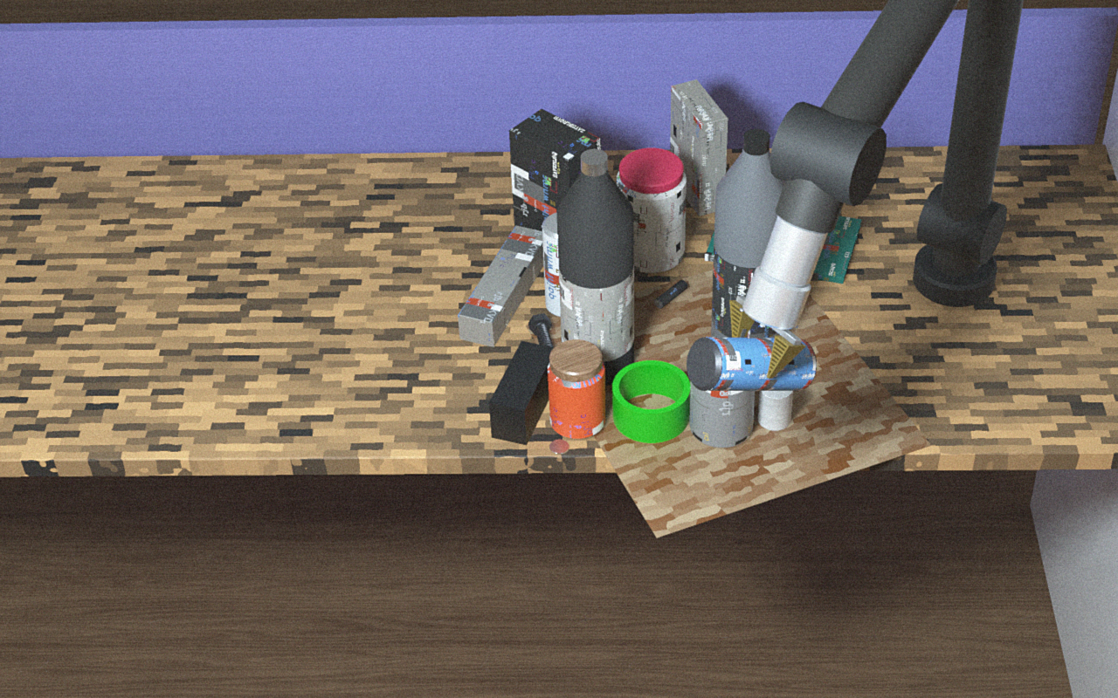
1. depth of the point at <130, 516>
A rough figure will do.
~3.2 m
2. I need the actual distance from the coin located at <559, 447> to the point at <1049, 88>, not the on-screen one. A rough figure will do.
~1.0 m
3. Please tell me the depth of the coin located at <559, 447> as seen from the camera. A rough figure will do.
~2.2 m
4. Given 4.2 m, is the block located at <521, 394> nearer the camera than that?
Yes
